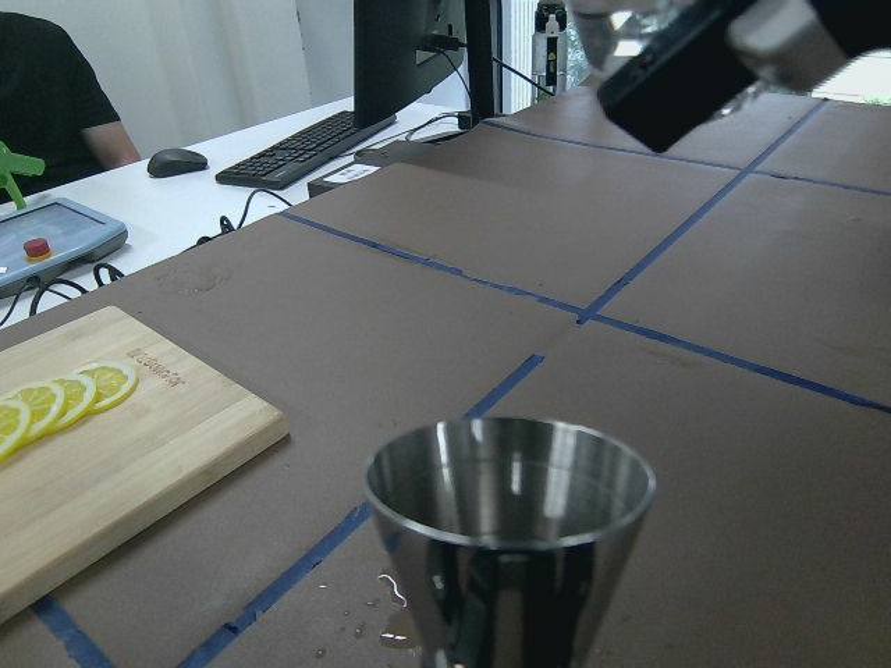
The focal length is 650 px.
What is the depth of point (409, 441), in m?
0.126
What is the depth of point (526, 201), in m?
0.738
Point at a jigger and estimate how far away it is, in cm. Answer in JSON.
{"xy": [508, 518], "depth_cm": 13.4}
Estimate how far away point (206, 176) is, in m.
1.191
